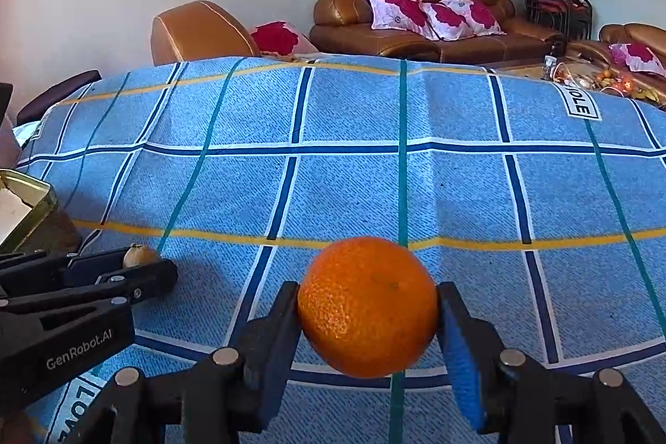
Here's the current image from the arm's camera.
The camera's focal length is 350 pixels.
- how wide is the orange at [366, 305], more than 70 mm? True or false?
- False
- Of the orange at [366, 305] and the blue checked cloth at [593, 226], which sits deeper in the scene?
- The blue checked cloth
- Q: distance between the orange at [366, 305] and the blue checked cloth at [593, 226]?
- 17.6 cm
